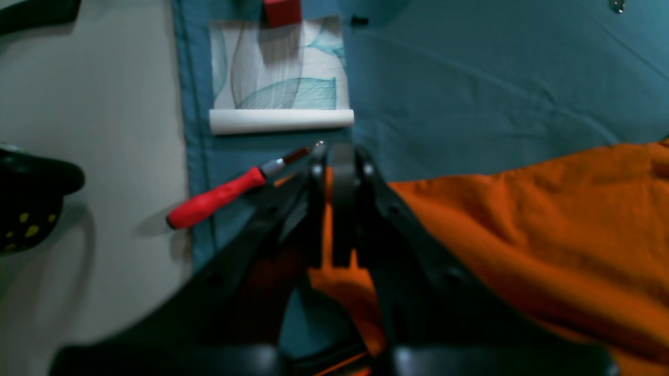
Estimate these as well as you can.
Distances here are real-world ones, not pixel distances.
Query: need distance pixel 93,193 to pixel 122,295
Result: 87 mm
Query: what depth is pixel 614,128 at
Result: 271 mm
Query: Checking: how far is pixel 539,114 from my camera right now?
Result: 268 mm
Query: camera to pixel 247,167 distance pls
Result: 239 mm
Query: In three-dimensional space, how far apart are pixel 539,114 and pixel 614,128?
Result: 78 mm
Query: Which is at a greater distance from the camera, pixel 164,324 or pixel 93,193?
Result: pixel 93,193
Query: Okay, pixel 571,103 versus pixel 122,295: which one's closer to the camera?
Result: pixel 122,295
